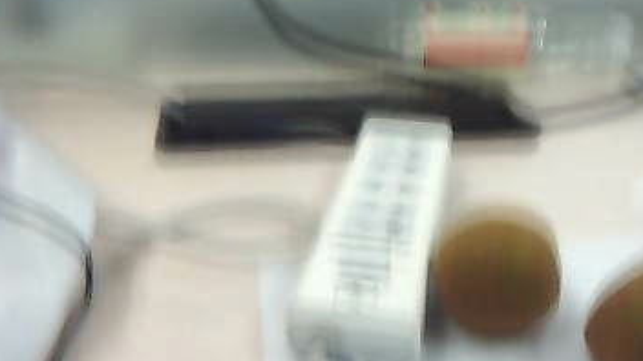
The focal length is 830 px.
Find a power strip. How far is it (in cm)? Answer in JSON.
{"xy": [360, 298], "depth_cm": 34.7}
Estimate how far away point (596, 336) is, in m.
0.34
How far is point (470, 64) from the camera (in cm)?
63.2
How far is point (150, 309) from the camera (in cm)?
39.3
